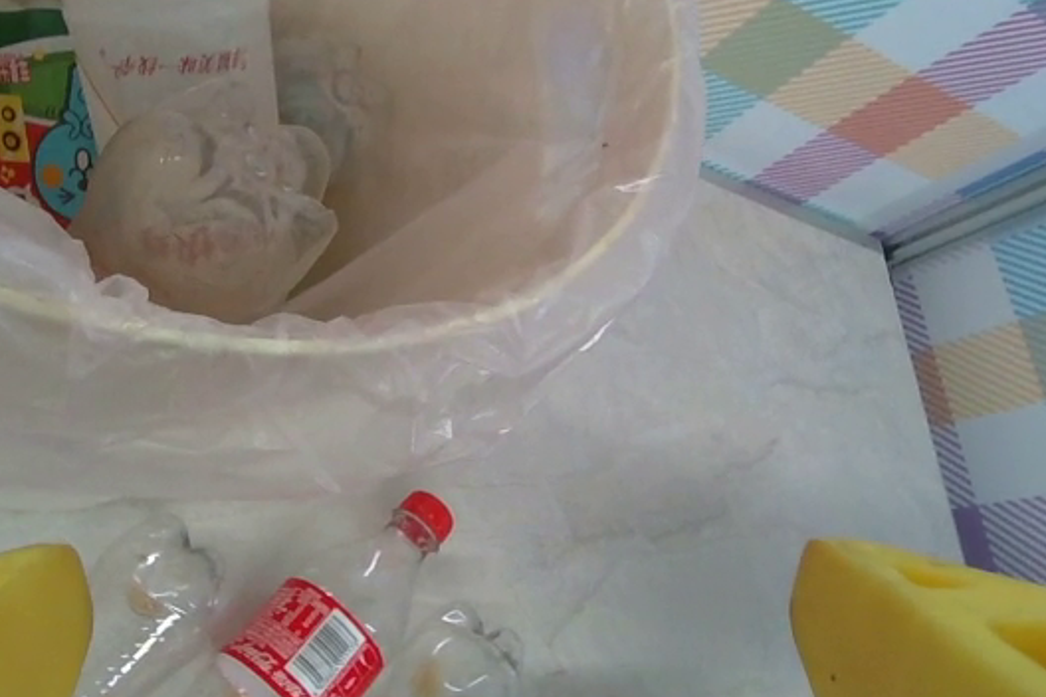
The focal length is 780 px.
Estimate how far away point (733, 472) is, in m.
0.603
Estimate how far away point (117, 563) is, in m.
0.364
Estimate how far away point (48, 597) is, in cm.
8.5
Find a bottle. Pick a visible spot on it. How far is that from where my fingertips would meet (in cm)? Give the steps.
Where the fingertips would meet: pixel (439, 584), depth ≈ 9.3 cm
Bottle: pixel (278, 692), depth ≈ 32.2 cm
Forward = object depth - fingertip depth = 32.2 - 9.3 = 22.9 cm
Right of the fingertips ≈ -6.5 cm
Down from the fingertips ≈ 13.3 cm
Total distance = √(forward² + right² + down²) = √(22.9² + (-6.5)² + 13.3²) = 27.3 cm
